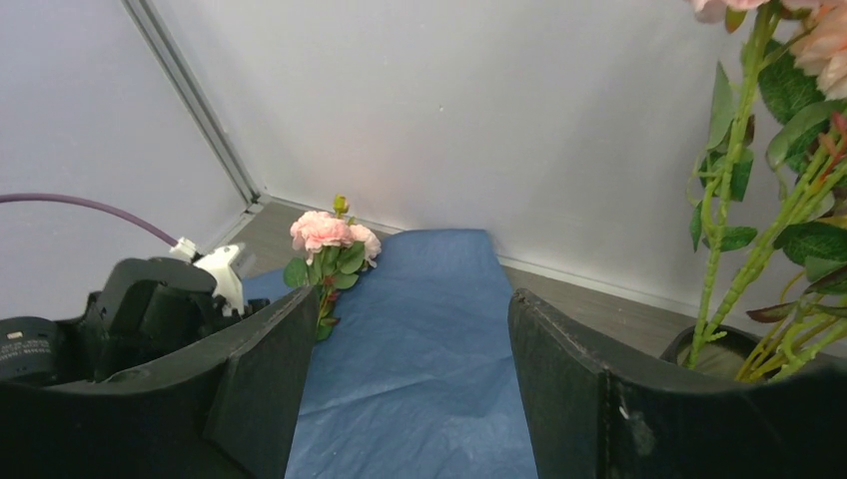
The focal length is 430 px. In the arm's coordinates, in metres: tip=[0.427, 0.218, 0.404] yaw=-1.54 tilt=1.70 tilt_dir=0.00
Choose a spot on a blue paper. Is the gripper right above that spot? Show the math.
Blue paper: pixel (413, 409)
Where the gripper would land: below the image
Error right in the image: about -0.066 m
Error up in the image: about 0.147 m
Image right, in the arm's axes = (cos(yaw), sin(yaw)) = (cos(-1.54), sin(-1.54)) = (0.031, -1.000)
Image up, in the arm's axes = (-sin(yaw), cos(yaw)) = (1.000, 0.031)
Move = error right * image right + error up * image up = -0.066 * (0.031, -1.000) + 0.147 * (1.000, 0.031) = (0.145, 0.071) m
Target = tip + move = (0.427, 0.218) + (0.145, 0.071) = (0.572, 0.289) m
Distance to move = sqrt(0.145^2 + 0.071^2) = 0.161 m
Lined up (within 0.02 m)? 0.161 >= 0.02, so no
